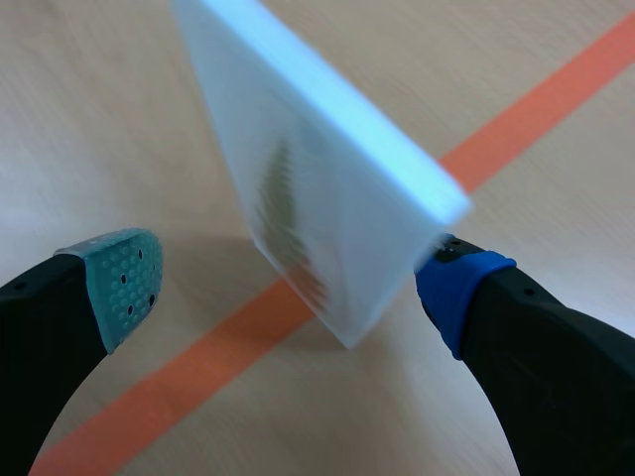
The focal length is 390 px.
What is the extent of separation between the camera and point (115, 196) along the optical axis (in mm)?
176

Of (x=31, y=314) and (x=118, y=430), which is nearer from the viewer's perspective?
(x=31, y=314)

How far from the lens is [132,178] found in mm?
179

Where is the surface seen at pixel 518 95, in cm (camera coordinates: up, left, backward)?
(6.7, -9.3, -18.3)

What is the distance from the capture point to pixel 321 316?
145mm

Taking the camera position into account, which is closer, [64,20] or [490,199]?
[490,199]

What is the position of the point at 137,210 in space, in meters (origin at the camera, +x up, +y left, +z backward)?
(0.011, 0.084, -0.173)

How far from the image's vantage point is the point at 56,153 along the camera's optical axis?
0.612 feet

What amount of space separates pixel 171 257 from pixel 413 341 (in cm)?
10.5

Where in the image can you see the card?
[317,189]

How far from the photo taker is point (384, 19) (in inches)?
8.04

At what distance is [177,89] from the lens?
196mm

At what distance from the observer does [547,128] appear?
0.578 feet

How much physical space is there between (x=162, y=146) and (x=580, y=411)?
0.605 ft

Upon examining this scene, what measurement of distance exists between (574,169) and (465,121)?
0.052 meters

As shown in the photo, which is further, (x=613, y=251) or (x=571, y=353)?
(x=613, y=251)

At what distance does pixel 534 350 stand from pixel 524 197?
0.350ft

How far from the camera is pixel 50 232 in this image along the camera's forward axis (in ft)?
0.563
